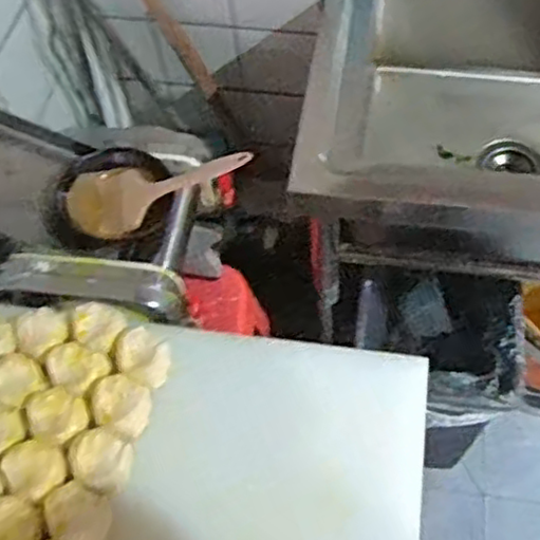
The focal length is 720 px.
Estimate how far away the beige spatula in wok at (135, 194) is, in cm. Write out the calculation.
Edges: (71, 185), (251, 161)
Actual size ≈ 23.0 cm
Size in the image = √((251 - 71)² + (185 - 161)²) = 182 px
Depth = focal length × actual size / size in the image = 720 × 23.0 / 182 = 91.0 cm
